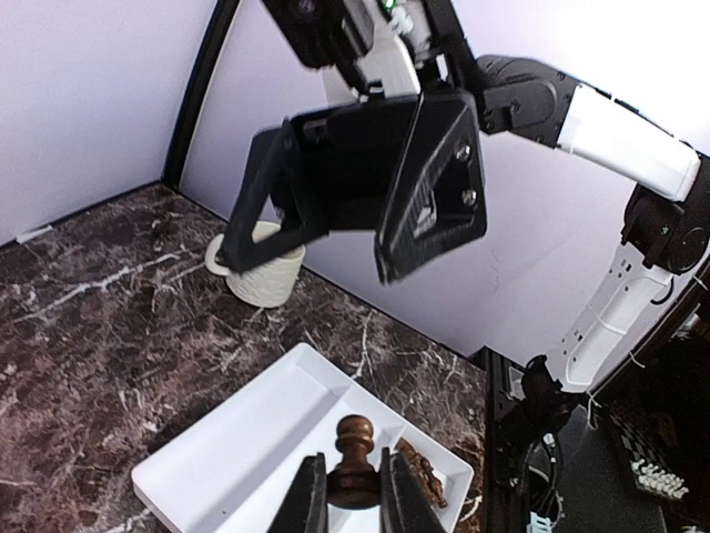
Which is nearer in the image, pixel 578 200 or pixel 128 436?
pixel 128 436

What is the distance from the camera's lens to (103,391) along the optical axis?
31.7 centimetres

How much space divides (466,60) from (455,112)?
0.353 ft

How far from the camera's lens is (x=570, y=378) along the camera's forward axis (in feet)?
1.32

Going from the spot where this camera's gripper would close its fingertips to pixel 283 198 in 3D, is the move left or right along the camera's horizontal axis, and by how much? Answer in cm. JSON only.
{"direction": "left", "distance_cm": 3.4}

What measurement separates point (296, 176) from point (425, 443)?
0.36 meters

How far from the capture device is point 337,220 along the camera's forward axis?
0.704ft

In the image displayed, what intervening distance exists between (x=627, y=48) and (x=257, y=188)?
630 millimetres

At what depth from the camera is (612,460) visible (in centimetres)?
54.9

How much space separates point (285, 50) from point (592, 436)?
92.4 centimetres

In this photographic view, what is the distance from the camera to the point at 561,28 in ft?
1.45

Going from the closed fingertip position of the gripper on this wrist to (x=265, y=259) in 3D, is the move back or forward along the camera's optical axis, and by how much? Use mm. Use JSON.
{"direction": "forward", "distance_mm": 71}

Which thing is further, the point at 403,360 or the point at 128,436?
the point at 403,360

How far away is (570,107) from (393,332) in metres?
0.46

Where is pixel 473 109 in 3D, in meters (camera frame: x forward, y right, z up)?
(0.148, 0.055, 0.068)

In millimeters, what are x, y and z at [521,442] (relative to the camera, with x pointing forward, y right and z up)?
(469, 253, -250)

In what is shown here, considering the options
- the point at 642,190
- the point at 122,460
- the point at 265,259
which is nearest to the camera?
the point at 265,259

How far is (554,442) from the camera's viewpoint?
0.51 metres

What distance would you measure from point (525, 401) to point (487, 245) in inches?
10.75

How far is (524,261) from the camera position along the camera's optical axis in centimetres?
61.6

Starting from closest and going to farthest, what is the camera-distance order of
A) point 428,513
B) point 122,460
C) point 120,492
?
point 428,513, point 120,492, point 122,460

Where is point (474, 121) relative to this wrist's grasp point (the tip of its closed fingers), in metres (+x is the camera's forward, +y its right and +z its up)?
(0.058, 0.053, 0.117)

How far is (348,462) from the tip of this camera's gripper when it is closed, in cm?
1.0

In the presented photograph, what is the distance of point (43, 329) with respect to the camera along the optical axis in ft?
1.07

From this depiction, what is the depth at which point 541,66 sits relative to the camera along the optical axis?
207 millimetres

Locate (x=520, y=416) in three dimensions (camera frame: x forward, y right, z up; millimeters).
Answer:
(470, 246, -209)

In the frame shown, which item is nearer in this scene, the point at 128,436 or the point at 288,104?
the point at 128,436
